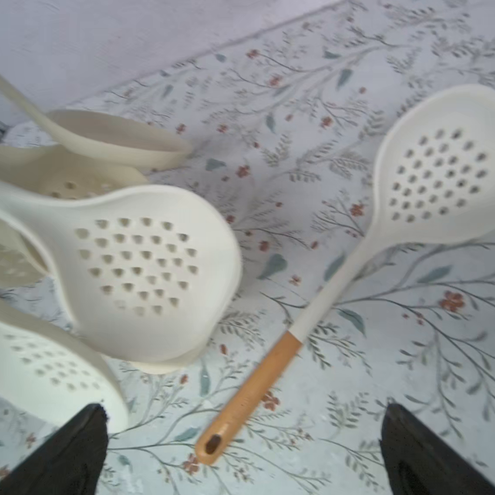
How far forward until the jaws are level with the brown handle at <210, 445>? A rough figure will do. 9 centimetres
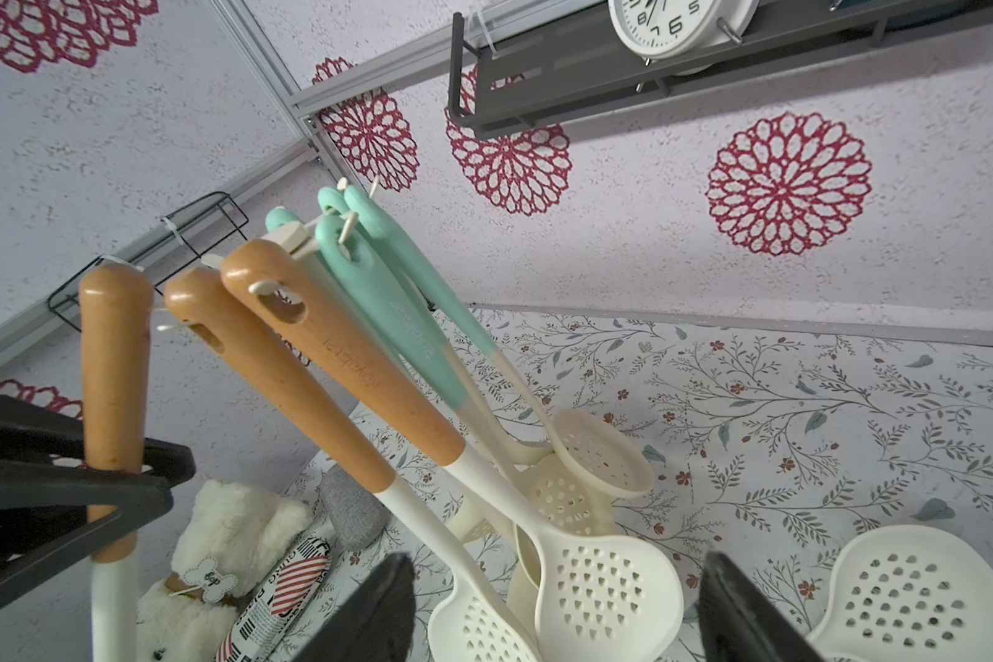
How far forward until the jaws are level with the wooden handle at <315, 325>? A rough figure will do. 8 centimetres
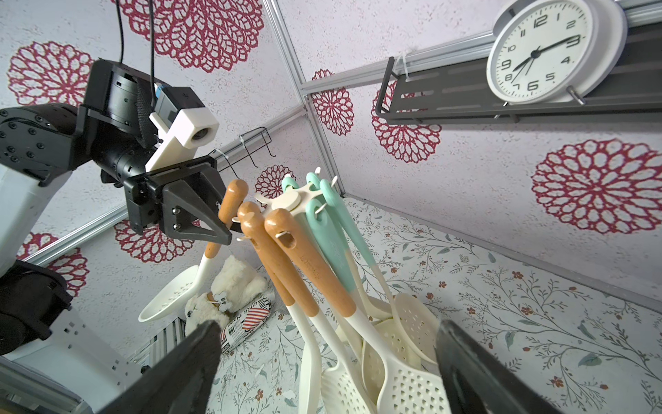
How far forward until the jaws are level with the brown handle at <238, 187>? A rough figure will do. 14 centimetres
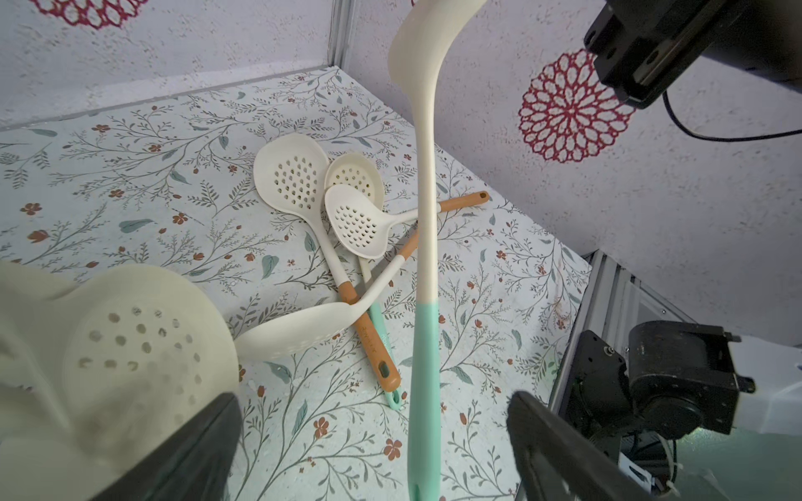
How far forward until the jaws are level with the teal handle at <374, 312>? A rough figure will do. 21 centimetres
